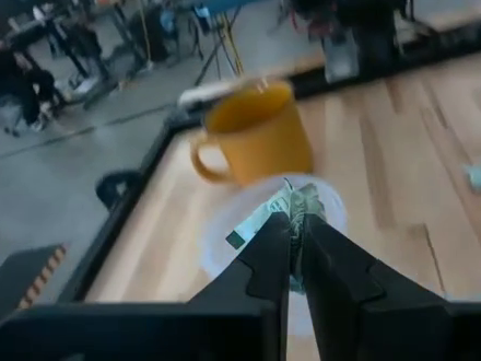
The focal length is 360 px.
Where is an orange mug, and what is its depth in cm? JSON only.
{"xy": [256, 131], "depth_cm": 35.1}
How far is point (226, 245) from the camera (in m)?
0.268
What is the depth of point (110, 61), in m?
4.027
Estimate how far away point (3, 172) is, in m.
3.497
